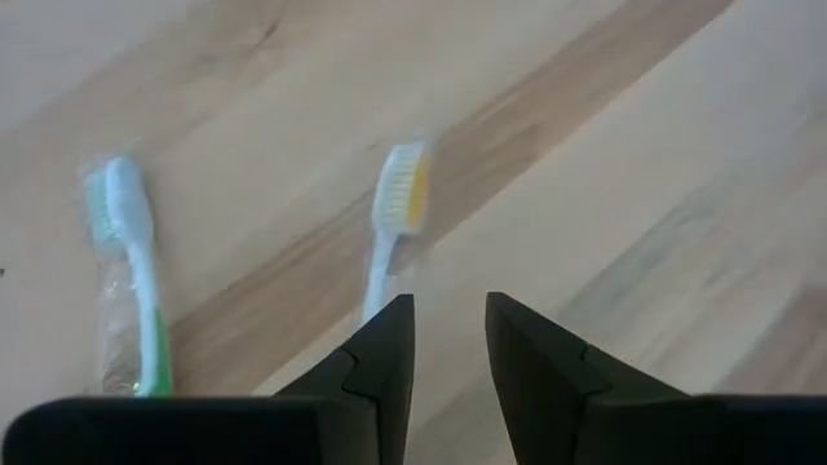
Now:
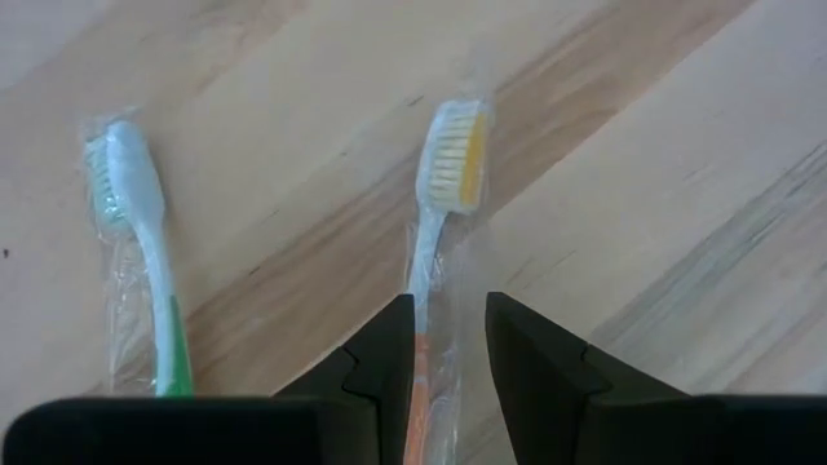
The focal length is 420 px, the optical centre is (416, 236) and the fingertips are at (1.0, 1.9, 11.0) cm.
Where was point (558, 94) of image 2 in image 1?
[492, 142]
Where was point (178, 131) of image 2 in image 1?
[169, 165]
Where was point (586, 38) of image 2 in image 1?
[516, 96]
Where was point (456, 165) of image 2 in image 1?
[404, 196]
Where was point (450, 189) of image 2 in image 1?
[399, 215]
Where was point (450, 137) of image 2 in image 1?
[399, 173]
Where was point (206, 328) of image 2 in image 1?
[186, 337]
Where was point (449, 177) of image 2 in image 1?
[398, 205]
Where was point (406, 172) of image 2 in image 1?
[364, 205]
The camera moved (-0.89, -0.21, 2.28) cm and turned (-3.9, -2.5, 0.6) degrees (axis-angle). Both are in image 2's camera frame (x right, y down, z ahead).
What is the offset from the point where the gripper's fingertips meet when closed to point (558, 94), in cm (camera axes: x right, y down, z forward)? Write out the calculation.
In image 1: (492, 142)
Lens distortion: small
Corrected for the turn = (492, 142) rotated by (3.9, 2.5, -0.6) degrees = (511, 110)
Disparity in x = 511 - 558 = -47 px
Pixels from centre = 511 - 416 = 95 px
Depth = (focal length * move right - pixels from centre * move ahead) / disparity = (420 * (-0.89) - 95 * 2.28) / (-47) = (-373.8 - 216.6) / (-47) = -590.4 / (-47) = 12.6 cm
Right of the camera = (x - centre x) * depth / focal length = (558 - 416) * 12.6 / 420 = 4.3 cm
Down from the camera = (y - centre y) * depth / focal length = (94 - 236) * 12.6 / 420 = -4.3 cm
Offset = (right, down, depth) - fingertips = (4.3, -4.3, 12.6) - (1.0, 1.9, 11.0) = (3.3, -6.2, 1.6) cm
Between the fingers? no
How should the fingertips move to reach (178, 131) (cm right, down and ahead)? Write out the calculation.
In image 1: (169, 165)
Lens distortion: small
Corrected for the turn = (169, 165) rotated by (3.9, 2.5, -0.6) degrees = (189, 140)
Disparity in x = 189 - 178 = 11 px
Pixels from centre = 189 - 416 = -227 px
Depth = (focal length * move right - pixels from centre * move ahead) / disparity = (420 * (-0.89) - (-227) * 2.28) / 11 = (-373.8 - (-517.56)) / 11 = 143.76 / 11 = 13.1 cm
Right of the camera = (x - centre x) * depth / focal length = (178 - 416) * 13.1 / 420 = -7.4 cm
Down from the camera = (y - centre y) * depth / focal length = (131 - 236) * 13.1 / 420 = -3.3 cm
Offset = (right, down, depth) - fingertips = (-7.4, -3.3, 13.1) - (1.0, 1.9, 11.0) = (-8.4, -5.2, 2.1) cm
Between the fingers? no
